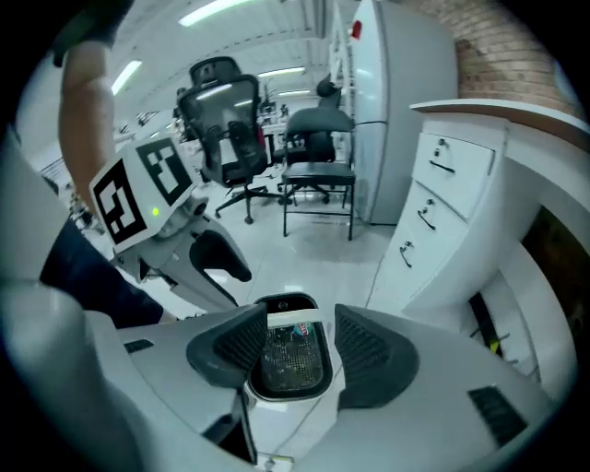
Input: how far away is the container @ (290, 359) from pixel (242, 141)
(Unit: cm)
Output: about 117 centimeters
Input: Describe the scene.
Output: A fisheye view shows a bright indoor workspace with a pale shiny floor, chairs, a tall grey cabinet like a fridge and a white desk with drawers. In the foreground, gripper jaws with dark ribbed pads are positioned around a dark mesh basket. On the left, a person's arm is near another gripper device carrying black-and-white square markers.
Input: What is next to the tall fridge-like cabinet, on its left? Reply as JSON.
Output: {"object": "black folding chair", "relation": "next to", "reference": "tall fridge-like cabinet"}
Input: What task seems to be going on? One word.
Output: Grasping
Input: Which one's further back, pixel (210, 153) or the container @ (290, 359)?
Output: pixel (210, 153)
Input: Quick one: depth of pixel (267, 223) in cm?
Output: about 109 centimeters
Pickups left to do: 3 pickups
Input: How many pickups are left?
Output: There are 3 pickups left to do.
